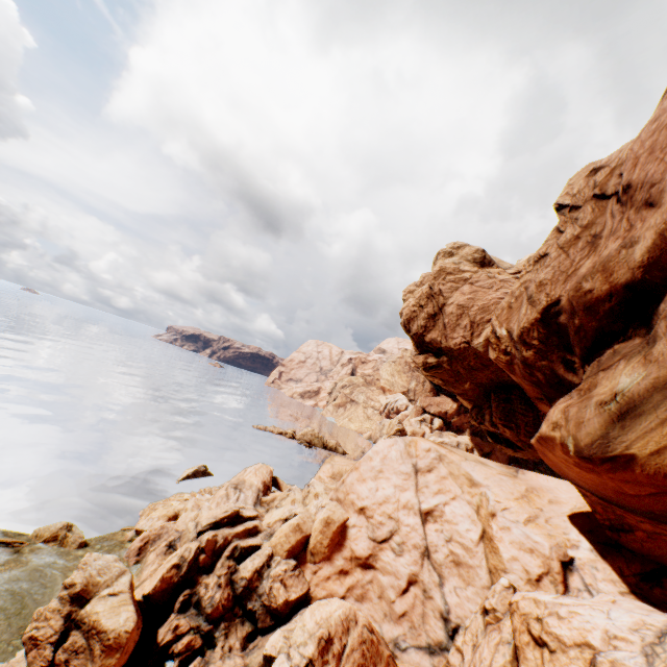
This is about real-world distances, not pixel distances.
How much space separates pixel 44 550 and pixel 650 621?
75.3 ft

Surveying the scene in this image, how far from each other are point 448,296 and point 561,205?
2985 centimetres

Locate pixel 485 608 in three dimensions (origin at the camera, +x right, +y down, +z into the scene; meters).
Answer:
(4.75, 8.60, 10.45)

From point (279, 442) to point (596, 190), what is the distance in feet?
165

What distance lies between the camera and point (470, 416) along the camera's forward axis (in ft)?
164

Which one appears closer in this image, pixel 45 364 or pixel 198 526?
pixel 198 526

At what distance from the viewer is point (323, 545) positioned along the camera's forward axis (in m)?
14.2

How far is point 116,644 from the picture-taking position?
34.1ft

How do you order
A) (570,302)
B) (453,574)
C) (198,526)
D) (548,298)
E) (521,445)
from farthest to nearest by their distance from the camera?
(521,445) > (198,526) > (453,574) > (548,298) > (570,302)

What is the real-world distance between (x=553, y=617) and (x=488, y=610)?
2886 millimetres

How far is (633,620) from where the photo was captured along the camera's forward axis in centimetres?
745

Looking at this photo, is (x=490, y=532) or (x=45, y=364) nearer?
(x=490, y=532)

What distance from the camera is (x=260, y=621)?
13.0m

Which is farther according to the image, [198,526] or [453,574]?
[198,526]

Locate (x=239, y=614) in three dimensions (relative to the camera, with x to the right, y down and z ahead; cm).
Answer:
(-373, 1112, 1320)

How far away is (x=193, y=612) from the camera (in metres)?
12.8

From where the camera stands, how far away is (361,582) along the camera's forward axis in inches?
532

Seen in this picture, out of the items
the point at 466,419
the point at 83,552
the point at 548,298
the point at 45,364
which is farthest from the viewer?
the point at 466,419

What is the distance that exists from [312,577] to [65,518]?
15.4m

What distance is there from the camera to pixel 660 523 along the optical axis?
856cm

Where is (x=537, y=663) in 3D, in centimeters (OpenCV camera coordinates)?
(493, 797, 806)

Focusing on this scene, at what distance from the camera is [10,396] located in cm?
3509

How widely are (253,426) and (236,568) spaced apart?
45558mm
